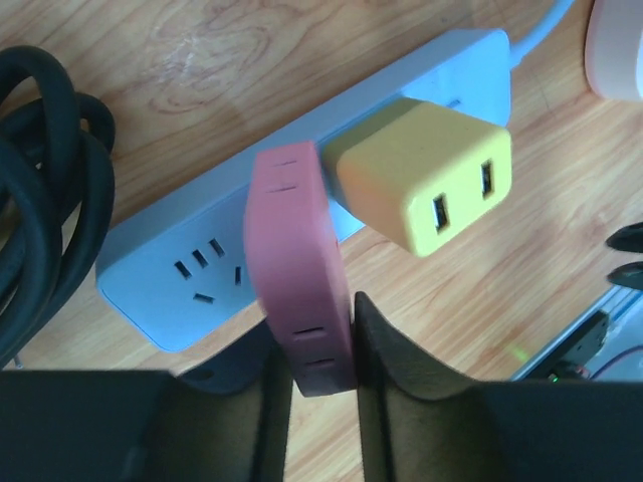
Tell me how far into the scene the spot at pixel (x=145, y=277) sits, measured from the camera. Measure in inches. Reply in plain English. Depth: 4.7 inches.
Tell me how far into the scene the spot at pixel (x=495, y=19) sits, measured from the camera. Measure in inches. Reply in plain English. Somewhere near 7.0 inches.
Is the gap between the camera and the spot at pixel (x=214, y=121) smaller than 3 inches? No.
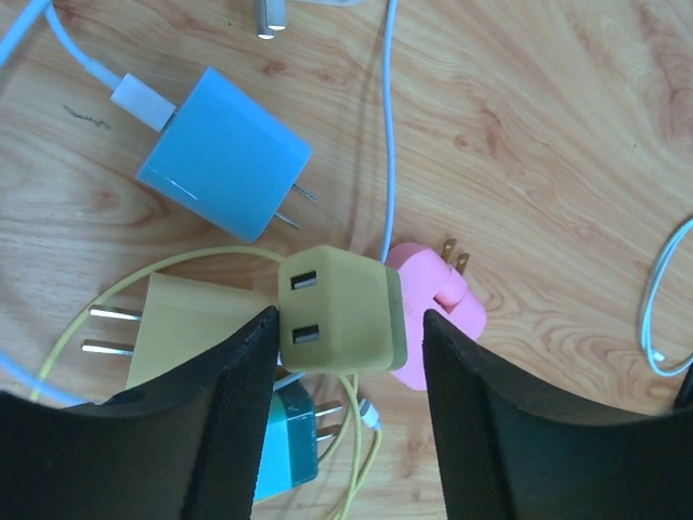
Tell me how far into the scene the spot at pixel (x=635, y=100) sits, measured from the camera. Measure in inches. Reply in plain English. Depth: 10.1 inches.
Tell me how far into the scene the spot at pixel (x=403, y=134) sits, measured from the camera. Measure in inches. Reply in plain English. Somewhere near 7.5 inches.
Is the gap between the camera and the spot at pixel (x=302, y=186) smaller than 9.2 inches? Yes.
